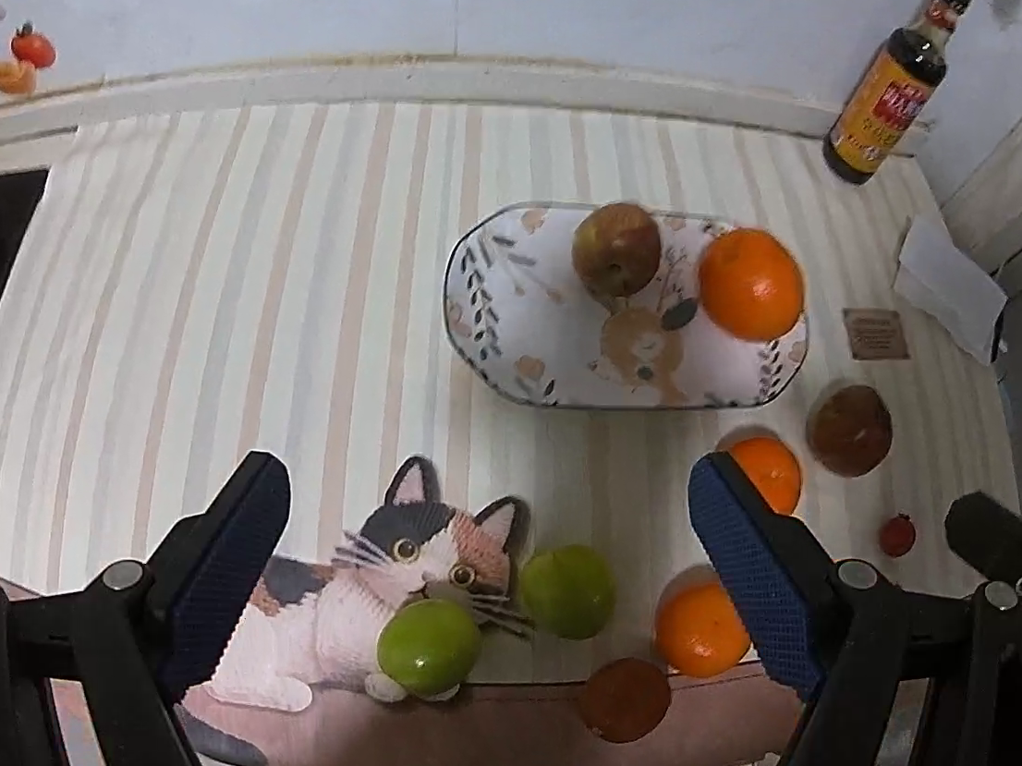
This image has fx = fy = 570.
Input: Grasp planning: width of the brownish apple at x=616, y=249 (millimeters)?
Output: Roughly 65 millimeters
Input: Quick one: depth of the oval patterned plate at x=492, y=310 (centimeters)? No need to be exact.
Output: Roughly 41 centimeters
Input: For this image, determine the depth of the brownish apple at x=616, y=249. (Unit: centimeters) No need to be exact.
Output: Roughly 37 centimeters
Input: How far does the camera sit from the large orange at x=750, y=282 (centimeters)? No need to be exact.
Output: Roughly 35 centimeters
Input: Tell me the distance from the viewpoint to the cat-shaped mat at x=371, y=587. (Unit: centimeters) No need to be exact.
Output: Roughly 32 centimeters
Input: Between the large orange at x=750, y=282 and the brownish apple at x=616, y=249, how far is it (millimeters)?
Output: Roughly 96 millimeters
